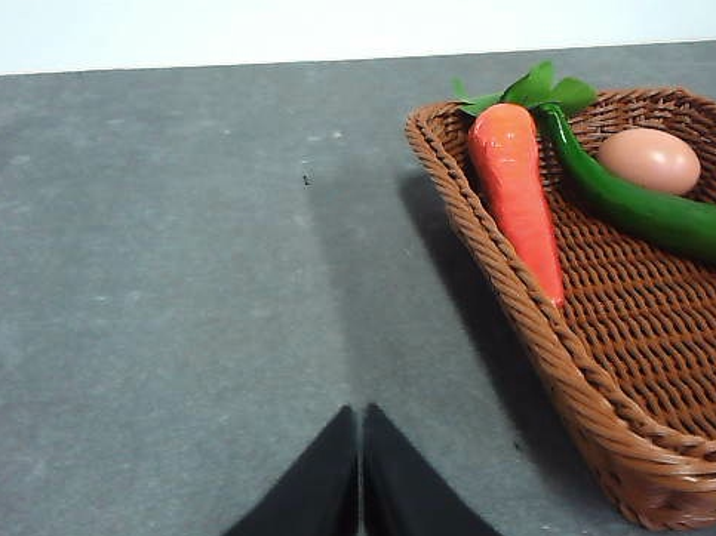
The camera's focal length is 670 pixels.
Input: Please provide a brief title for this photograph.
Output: Basket with Vegetables and an Egg
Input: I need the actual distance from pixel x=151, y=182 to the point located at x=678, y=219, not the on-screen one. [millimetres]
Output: roughly 342 millimeters
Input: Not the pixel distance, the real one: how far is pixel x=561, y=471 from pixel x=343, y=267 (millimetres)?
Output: roughly 171 millimeters
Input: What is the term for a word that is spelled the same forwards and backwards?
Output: Such a word is called a palindrome.
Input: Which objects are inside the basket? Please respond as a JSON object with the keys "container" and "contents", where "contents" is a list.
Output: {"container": "basket", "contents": ["carrot", "long green vegetable", "egg"]}
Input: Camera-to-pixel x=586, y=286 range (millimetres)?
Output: roughly 345 millimeters
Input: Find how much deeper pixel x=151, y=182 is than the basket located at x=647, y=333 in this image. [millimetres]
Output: roughly 169 millimeters
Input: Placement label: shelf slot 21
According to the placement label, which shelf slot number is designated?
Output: The designated shelf slot number is 21.
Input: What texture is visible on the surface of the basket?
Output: The basket has a woven texture with a braided rim.
